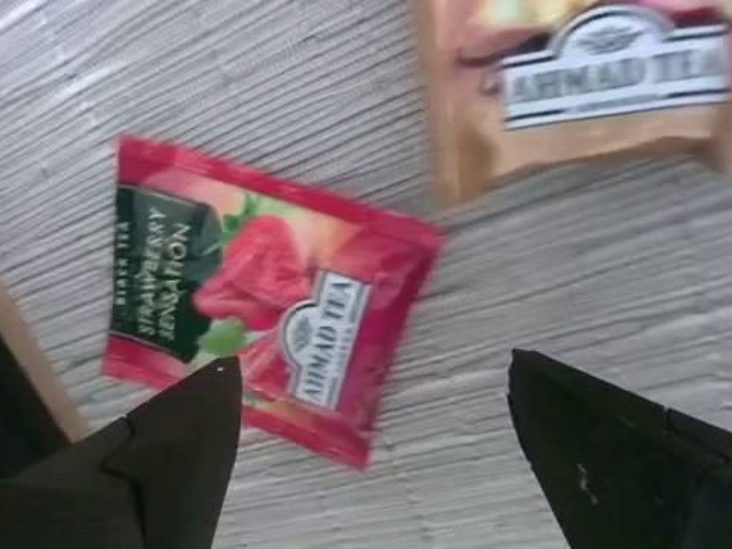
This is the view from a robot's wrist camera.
Give the straight-line distance between the red strawberry tea sachet and the tool tip.
(A) 0.6 in
(B) 2.3 in
(C) 1.2 in
(D) 0.3 in
C
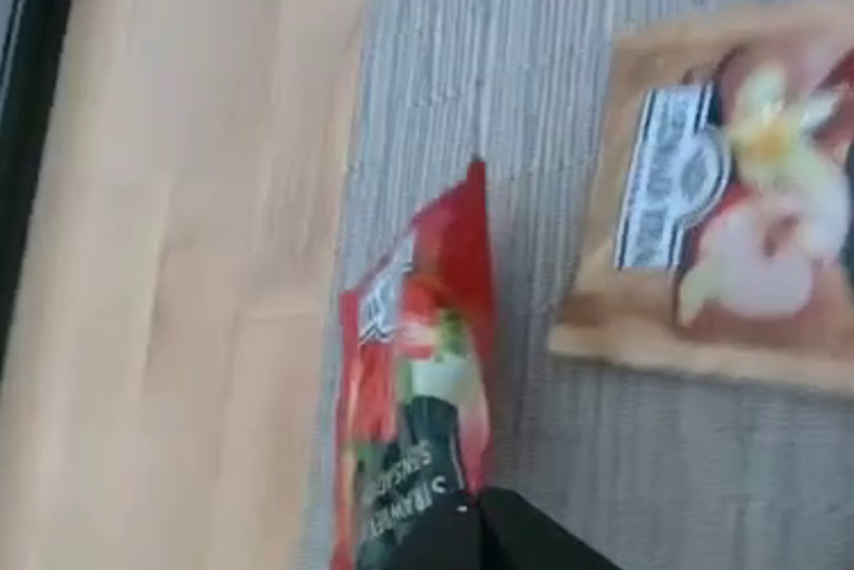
Give the straight-line distance between the red sachet at pixel (427, 368) and the tool tip.
(A) 1.8 in
(B) 0.9 in
(C) 1.3 in
B
